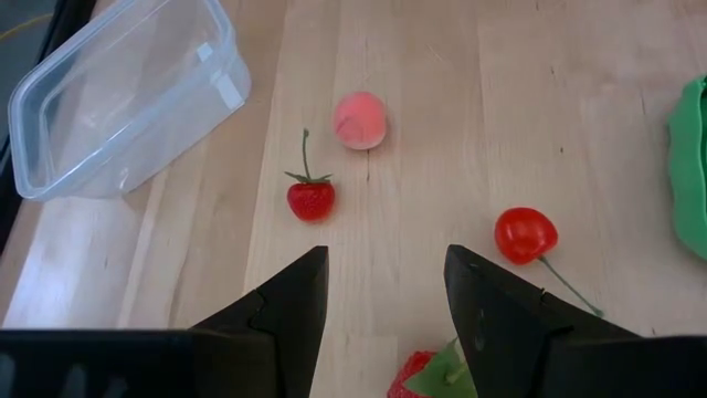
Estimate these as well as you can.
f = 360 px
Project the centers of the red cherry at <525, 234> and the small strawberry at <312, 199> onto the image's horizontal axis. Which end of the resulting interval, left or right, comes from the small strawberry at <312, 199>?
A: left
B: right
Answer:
A
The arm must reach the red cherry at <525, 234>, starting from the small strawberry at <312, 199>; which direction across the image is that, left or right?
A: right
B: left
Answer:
A
